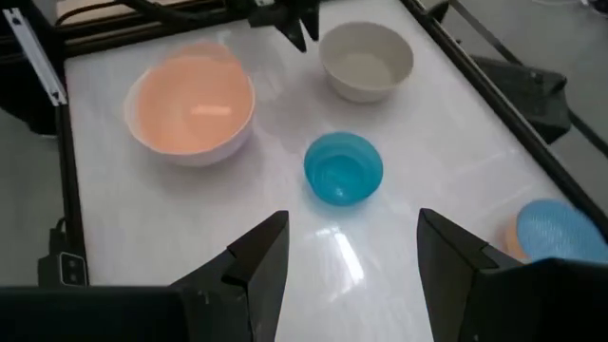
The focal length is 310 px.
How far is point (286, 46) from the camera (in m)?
0.658
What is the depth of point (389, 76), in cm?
60.8
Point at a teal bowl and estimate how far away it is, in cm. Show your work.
Location: (342, 169)
Opposite edges: (304, 169), (383, 169)
Apparent size = 383 − 304 = 79 px
Real size ≈ 12.3 cm
Distance from the camera = focal length × real size ÷ apparent size = 310 × 12.3 ÷ 79 = 48.3 cm
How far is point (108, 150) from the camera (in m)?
0.517
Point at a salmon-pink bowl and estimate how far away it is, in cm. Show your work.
Location: (191, 99)
Opposite edges: (142, 144), (246, 73)
Apparent size = √((246 − 142)² + (144 − 73)²) = 126 px
Real size ≈ 18.6 cm
Distance from the camera = focal length × real size ÷ apparent size = 310 × 18.6 ÷ 126 = 45.8 cm
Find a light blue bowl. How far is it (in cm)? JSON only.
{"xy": [556, 231], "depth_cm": 43.3}
